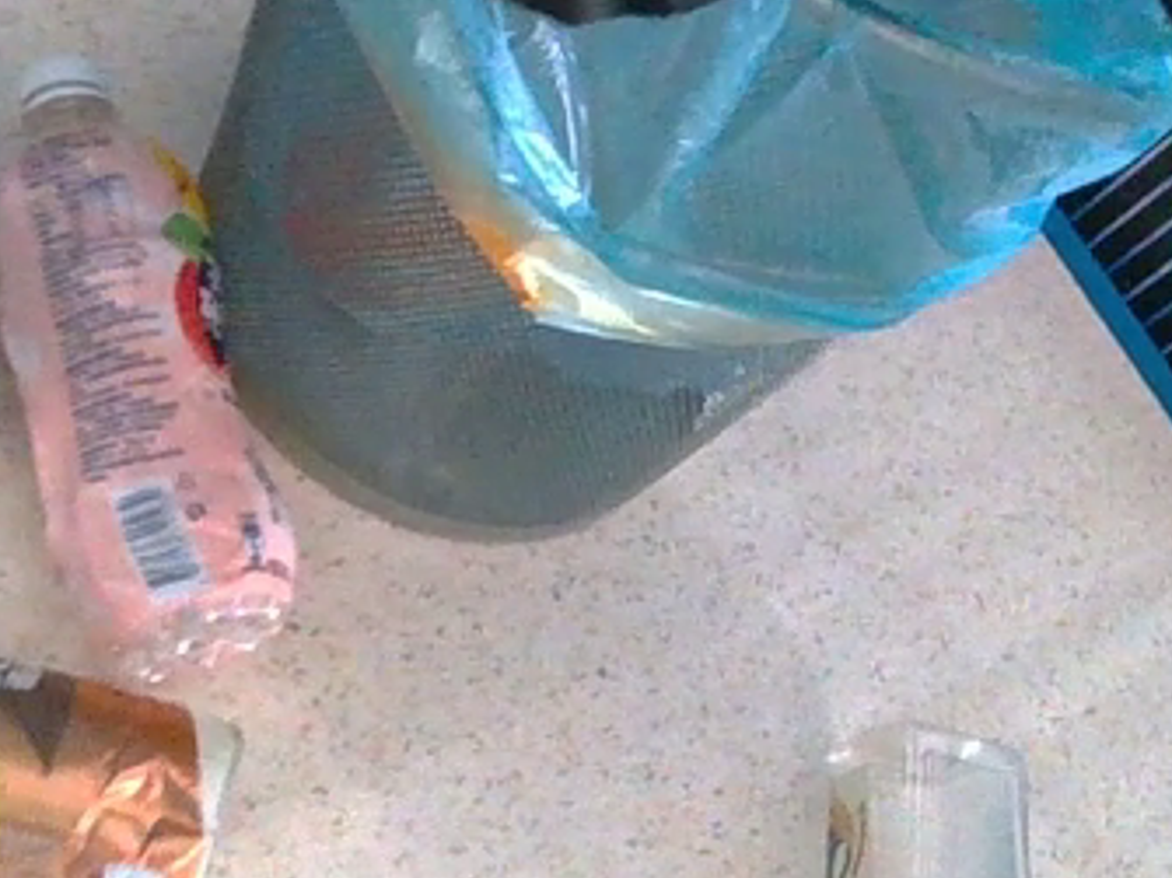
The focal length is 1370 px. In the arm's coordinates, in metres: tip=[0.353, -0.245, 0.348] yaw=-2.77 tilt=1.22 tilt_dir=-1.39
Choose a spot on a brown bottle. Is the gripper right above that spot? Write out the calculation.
Brown bottle: at (19, 767)
Going straight down, the gripper lands: below the picture
Error right in the picture ≈ -0.018 m
Error up in the picture ≈ 0.081 m
Picture right, in the arm's axes = (cos(yaw), sin(yaw)) = (cos(-2.77), sin(-2.77)) = (-0.932, -0.363)
Picture up, in the arm's axes = (-sin(yaw), cos(yaw)) = (0.363, -0.932)
Move = error right × picture right + error up × picture up = -0.018 × (-0.932, -0.363) + 0.081 × (0.363, -0.932) = (0.046, -0.069) m
New position = tip + move = (0.353, -0.245) + (0.046, -0.069) = (0.399, -0.314) m
Distance to move = √(0.046² + (-0.069)²) = 0.083 m
Lined up (within 0.02 m)? 0.083 ≥ 0.02, so no
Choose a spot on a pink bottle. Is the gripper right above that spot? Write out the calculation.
Pink bottle: at (138, 421)
Going straight down, the gripper lands: below the picture
Error right in the picture ≈ -0.013 m
Error up in the picture ≈ 0.181 m
Picture right, in the arm's axes = (cos(yaw), sin(yaw)) = (cos(-2.77), sin(-2.77)) = (-0.932, -0.363)
Picture up, in the arm's axes = (-sin(yaw), cos(yaw)) = (0.363, -0.932)
Move = error right × picture right + error up × picture up = -0.013 × (-0.932, -0.363) + 0.181 × (0.363, -0.932) = (0.078, -0.164) m
New position = tip + move = (0.353, -0.245) + (0.078, -0.164) = (0.431, -0.409) m
Distance to move = √(0.078² + (-0.164)²) = 0.182 m
Lined up (within 0.02 m)? 0.182 ≥ 0.02, so no
